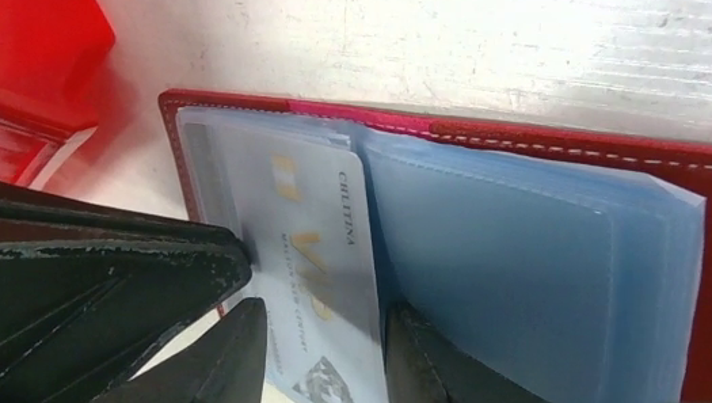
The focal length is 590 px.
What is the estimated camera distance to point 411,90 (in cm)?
12.1

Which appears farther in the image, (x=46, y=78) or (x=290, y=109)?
(x=46, y=78)

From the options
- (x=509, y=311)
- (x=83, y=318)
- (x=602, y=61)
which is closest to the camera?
(x=602, y=61)

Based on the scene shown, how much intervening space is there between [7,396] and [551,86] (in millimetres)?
144

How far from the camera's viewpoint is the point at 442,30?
0.363 feet

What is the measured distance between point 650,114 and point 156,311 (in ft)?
0.41

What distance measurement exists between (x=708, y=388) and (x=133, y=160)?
0.640ft

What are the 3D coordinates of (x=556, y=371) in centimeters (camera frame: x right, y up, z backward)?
(3.9, -3.3, -11.4)

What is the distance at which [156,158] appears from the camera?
208 millimetres

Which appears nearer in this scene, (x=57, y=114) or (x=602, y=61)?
(x=602, y=61)

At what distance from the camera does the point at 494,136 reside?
0.11m

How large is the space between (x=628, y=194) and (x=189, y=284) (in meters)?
0.11

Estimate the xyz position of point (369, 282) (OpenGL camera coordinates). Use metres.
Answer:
(0.003, -0.020, -0.142)

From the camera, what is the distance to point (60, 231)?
0.14m

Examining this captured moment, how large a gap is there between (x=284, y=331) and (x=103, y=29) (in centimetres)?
11.2

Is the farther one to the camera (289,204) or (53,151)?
(53,151)

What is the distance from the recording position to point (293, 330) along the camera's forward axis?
0.575ft

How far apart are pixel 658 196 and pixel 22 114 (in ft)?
0.51

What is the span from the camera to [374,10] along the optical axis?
0.12 metres

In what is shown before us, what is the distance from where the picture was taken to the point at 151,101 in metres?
0.19

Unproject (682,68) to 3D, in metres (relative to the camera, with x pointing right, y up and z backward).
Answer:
(0.047, 0.019, -0.087)

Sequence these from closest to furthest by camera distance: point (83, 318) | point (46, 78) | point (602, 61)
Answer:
point (602, 61) < point (83, 318) < point (46, 78)

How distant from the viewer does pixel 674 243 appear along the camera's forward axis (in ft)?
0.29
